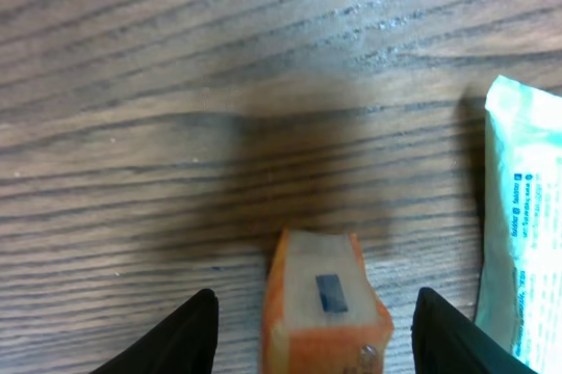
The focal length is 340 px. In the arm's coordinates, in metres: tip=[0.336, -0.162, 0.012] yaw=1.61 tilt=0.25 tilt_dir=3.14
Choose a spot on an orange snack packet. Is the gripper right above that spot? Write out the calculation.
Orange snack packet: at (328, 327)
Going straight down, the gripper lands at: (306, 275)
Offset right in the picture ≈ 0.005 m
Offset up in the picture ≈ 0.013 m, ignoring height (the point only appears below the landing spot because of the viewpoint)
Picture right, in the arm's axes = (cos(yaw), sin(yaw)) = (cos(1.61), sin(1.61)) = (-0.039, 0.999)
Picture up, in the arm's axes = (-sin(yaw), cos(yaw)) = (-0.999, -0.039)
Move = offset right × picture right + offset up × picture up = 0.005 × (-0.039, 0.999) + 0.013 × (-0.999, -0.039) = (-0.013, 0.004) m
New position = tip + move = (0.336, -0.162) + (-0.013, 0.004) = (0.323, -0.158) m
Length of the move = √((-0.013)² + 0.004²) = 0.014 m
Lined up (within 0.02 m)? 0.014 < 0.02, so yes
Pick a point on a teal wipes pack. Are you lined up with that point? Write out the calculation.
Teal wipes pack: at (560, 302)
Going straight down, the gripper lands at: (306, 275)
Offset right in the picture ≈ 0.069 m
Offset up in the picture ≈ 0.003 m
Picture right, in the arm's axes = (cos(yaw), sin(yaw)) = (cos(1.61), sin(1.61)) = (-0.039, 0.999)
Picture up, in the arm's axes = (-sin(yaw), cos(yaw)) = (-0.999, -0.039)
Move = offset right × picture right + offset up × picture up = 0.069 × (-0.039, 0.999) + 0.003 × (-0.999, -0.039) = (-0.006, 0.069) m
New position = tip + move = (0.336, -0.162) + (-0.006, 0.069) = (0.330, -0.093) m
Length of the move = √((-0.006)² + 0.069²) = 0.069 m
Lined up (within 0.02 m)? 0.069 ≥ 0.02, so no
